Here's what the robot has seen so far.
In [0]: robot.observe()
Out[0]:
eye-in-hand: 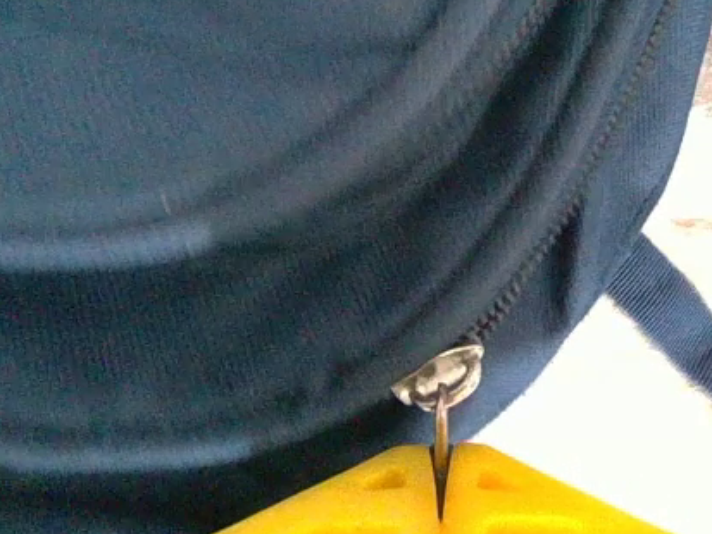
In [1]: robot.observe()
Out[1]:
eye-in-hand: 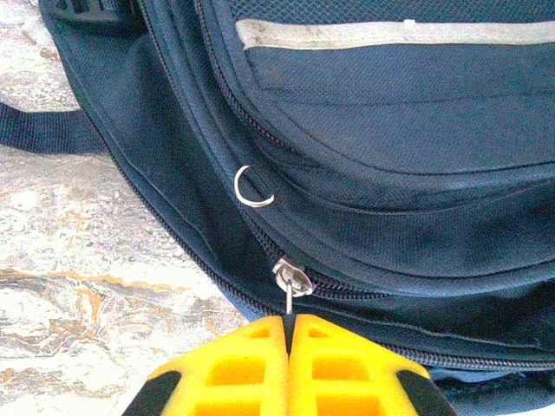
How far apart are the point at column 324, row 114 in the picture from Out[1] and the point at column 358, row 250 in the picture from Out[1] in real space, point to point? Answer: 39mm
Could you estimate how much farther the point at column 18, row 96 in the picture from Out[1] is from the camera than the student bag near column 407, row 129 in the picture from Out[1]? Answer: 83mm
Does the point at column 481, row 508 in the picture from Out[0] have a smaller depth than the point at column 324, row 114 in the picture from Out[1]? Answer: yes
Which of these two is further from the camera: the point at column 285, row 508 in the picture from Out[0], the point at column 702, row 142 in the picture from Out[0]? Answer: the point at column 702, row 142 in the picture from Out[0]
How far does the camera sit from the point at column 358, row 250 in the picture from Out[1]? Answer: 95mm
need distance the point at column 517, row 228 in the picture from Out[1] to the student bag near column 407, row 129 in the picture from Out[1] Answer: 49mm
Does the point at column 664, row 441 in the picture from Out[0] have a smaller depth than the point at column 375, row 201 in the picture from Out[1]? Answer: no
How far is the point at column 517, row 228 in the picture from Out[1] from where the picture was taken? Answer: 106mm
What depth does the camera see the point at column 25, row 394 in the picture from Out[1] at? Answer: 161mm
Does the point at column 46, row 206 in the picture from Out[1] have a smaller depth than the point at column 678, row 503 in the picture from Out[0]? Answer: yes
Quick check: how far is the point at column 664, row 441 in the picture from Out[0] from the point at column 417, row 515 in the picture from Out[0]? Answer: 169mm
